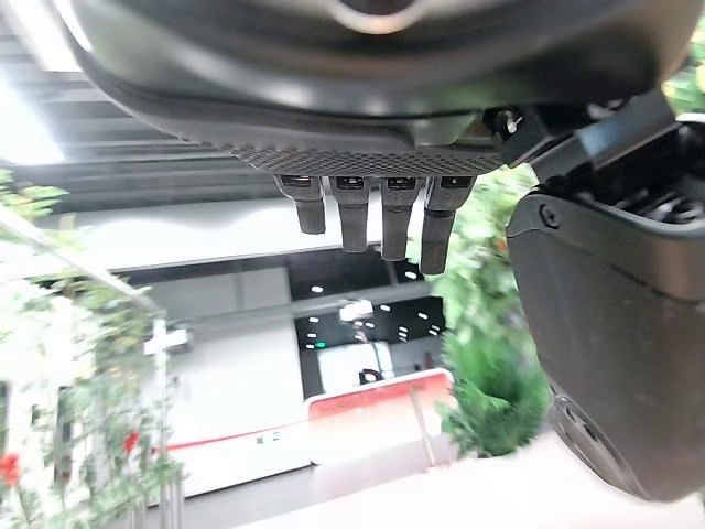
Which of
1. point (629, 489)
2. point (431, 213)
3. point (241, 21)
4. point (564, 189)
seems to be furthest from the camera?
point (431, 213)

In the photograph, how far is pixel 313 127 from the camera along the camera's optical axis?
61 millimetres

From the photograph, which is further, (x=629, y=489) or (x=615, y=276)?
(x=629, y=489)

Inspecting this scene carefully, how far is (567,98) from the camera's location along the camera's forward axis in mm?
49

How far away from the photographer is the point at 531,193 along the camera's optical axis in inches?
2.95

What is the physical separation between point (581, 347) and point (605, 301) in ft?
0.053

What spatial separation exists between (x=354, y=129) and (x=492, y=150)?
0.095 feet

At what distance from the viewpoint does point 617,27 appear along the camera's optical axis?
0.041 metres

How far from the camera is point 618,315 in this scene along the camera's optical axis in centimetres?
6.5

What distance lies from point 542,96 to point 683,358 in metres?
0.058

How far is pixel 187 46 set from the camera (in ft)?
0.158

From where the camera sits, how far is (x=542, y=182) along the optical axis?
7.1 cm

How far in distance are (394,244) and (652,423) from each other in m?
0.120

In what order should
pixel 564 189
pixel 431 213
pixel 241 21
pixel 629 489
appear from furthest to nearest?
pixel 431 213, pixel 629 489, pixel 564 189, pixel 241 21

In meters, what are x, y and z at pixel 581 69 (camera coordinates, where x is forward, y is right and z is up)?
(0.045, 0.029, 0.028)

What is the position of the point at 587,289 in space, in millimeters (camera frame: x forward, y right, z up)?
(69, 45, -2)

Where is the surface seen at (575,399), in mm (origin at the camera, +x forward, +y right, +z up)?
(90, 56, -33)

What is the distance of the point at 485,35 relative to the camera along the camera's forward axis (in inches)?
1.66

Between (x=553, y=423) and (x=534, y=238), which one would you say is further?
(x=553, y=423)

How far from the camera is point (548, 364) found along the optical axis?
9.4cm

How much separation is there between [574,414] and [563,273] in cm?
4.6

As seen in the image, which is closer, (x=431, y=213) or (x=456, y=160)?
(x=456, y=160)
